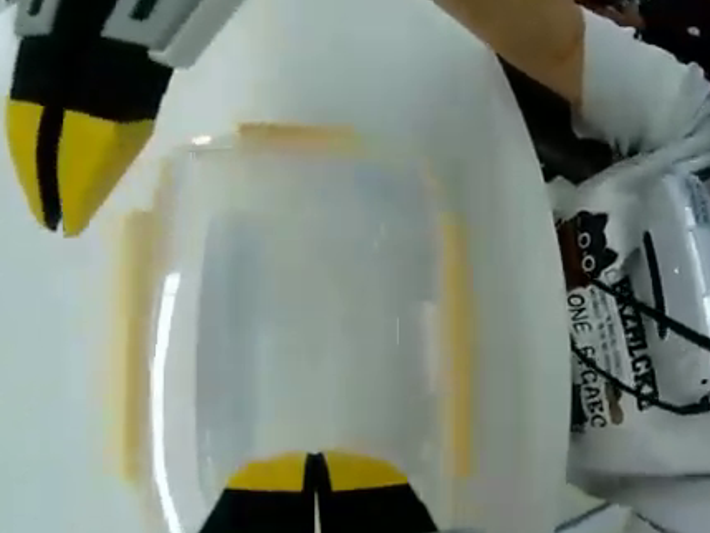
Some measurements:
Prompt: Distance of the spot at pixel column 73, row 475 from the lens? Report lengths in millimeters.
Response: It's 156 mm away.

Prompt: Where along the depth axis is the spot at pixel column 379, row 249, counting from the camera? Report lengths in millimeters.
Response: 239 mm from the camera.

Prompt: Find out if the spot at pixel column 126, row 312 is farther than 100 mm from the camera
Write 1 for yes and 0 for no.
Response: 1

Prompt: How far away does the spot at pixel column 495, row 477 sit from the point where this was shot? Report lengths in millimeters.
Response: 208 mm from the camera.

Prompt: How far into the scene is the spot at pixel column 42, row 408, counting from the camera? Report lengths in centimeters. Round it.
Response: Estimated at 17 cm.

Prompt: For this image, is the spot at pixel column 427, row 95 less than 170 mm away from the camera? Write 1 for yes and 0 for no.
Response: 0

